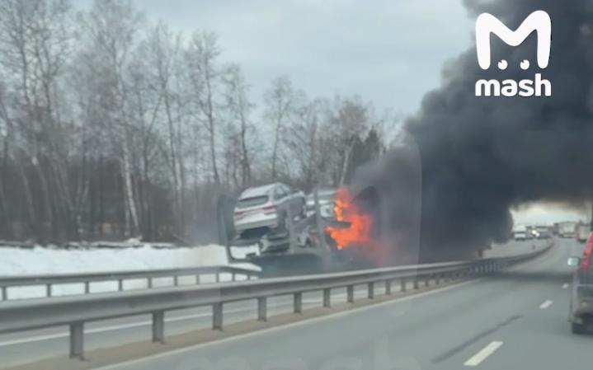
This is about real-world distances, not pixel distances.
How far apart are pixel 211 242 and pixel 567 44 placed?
19473 millimetres

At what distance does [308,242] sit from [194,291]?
52.4 ft

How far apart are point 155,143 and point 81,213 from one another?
569cm

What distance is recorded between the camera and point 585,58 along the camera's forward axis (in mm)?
41562

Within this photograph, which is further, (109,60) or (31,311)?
(109,60)

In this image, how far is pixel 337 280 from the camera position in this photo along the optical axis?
19.9 metres

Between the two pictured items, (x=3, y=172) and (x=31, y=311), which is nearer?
(x=31, y=311)

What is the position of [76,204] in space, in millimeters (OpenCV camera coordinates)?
(-11357, 1021, 48094)

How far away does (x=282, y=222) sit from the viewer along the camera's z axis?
2908cm

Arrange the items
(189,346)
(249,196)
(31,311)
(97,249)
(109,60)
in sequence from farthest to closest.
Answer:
(109,60) → (97,249) → (249,196) → (189,346) → (31,311)

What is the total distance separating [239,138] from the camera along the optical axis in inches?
2400

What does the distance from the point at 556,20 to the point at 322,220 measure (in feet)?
62.3

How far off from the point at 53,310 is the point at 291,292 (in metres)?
7.53

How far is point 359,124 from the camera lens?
236 ft

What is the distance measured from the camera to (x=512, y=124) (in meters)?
40.8

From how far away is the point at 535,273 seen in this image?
3778 cm

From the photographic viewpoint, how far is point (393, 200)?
37.3m

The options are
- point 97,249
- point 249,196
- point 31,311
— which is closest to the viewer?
point 31,311

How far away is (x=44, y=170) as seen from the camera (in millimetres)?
46500

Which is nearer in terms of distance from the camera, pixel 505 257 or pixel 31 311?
pixel 31 311

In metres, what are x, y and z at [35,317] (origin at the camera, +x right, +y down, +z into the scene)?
(-2.77, 1.41, 9.91)

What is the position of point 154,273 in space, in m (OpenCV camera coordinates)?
(-4.02, 2.52, 26.41)

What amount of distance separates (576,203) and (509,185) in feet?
13.8
